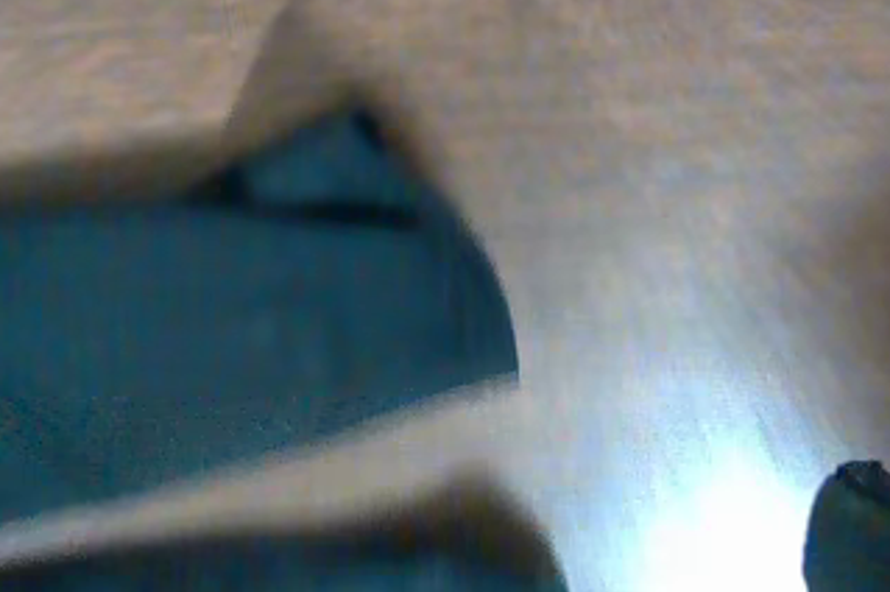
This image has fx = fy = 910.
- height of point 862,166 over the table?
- About 0.0 in
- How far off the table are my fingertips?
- About 4.1 in
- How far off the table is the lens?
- About 7.5 in
